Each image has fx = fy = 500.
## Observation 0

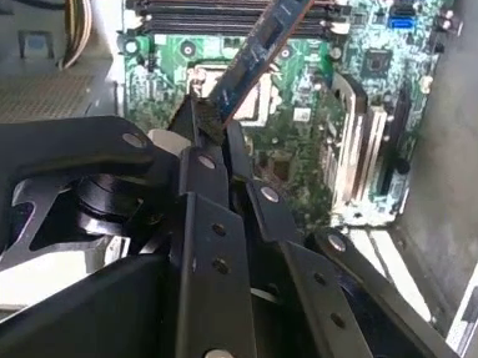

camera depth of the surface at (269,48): 152 mm
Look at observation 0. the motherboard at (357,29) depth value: 376 mm
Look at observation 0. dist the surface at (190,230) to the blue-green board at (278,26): 87 mm
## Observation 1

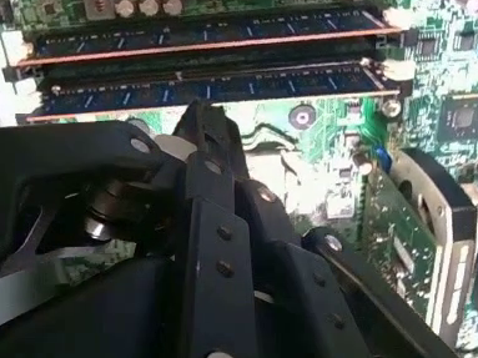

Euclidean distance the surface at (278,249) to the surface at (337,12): 123 mm
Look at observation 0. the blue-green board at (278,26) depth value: 151 mm
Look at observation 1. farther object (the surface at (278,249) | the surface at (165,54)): the surface at (165,54)
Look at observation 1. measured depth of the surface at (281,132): 225 mm
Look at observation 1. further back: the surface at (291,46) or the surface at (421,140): the surface at (421,140)
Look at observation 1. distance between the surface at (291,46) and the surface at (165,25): 50 mm
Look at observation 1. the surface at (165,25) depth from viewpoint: 185 mm
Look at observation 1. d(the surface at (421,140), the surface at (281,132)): 65 mm
